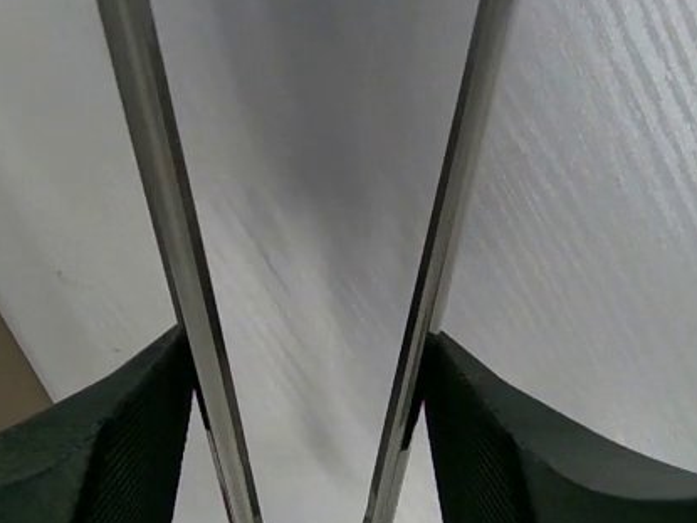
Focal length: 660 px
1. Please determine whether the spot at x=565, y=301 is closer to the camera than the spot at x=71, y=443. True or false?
false
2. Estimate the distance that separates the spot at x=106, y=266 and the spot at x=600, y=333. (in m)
approximately 0.138 m
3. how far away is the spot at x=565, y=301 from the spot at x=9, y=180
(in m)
approximately 0.154 m
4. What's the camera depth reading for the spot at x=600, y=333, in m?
approximately 0.174 m
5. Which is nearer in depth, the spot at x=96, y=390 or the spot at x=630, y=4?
the spot at x=96, y=390
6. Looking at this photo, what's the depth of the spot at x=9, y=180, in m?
approximately 0.180 m
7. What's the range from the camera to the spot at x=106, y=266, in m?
approximately 0.188 m
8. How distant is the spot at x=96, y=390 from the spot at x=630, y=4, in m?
approximately 0.126 m
